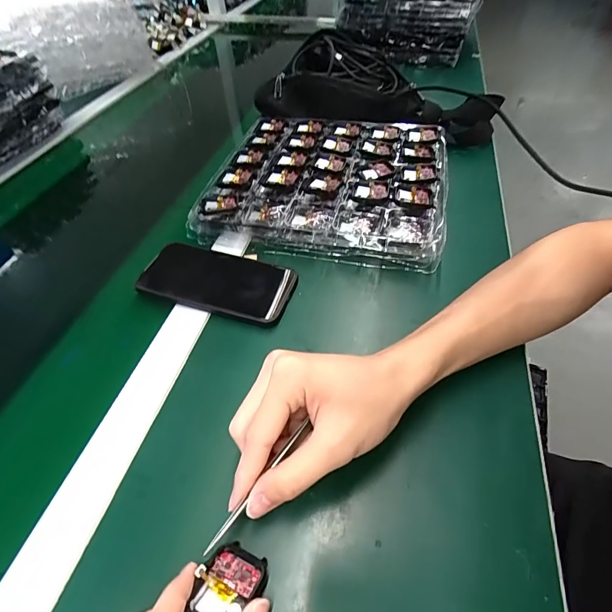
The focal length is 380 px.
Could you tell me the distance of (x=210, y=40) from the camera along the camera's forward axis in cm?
124.1

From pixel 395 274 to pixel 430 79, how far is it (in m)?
0.635

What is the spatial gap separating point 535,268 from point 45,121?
0.830 m

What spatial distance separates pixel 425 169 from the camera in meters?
0.458

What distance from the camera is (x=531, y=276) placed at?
0.321 metres

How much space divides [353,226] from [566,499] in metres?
0.382

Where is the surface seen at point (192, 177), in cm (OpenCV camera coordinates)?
(-31.9, -36.1, 105.3)

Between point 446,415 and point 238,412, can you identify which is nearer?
point 238,412

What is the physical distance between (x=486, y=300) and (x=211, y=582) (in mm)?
283

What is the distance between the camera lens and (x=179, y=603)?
0.666 ft

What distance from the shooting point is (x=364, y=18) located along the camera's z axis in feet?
2.539

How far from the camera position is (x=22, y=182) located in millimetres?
654

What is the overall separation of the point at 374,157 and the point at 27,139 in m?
0.609

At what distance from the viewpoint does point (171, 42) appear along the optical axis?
103.5cm

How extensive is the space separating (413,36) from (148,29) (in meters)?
0.724

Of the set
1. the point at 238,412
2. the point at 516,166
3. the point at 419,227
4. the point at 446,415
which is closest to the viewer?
the point at 238,412

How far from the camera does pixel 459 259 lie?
0.796m

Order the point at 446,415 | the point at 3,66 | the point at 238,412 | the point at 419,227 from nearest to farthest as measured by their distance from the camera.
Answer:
the point at 238,412 < the point at 446,415 < the point at 419,227 < the point at 3,66

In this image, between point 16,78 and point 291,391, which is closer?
point 291,391

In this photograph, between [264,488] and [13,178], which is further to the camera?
[13,178]

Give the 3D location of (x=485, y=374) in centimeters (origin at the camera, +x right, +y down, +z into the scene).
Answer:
(15.0, 5.8, 31.4)

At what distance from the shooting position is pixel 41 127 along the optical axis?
2.239ft

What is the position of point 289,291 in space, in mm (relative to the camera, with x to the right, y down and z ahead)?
(-18, -15, 388)
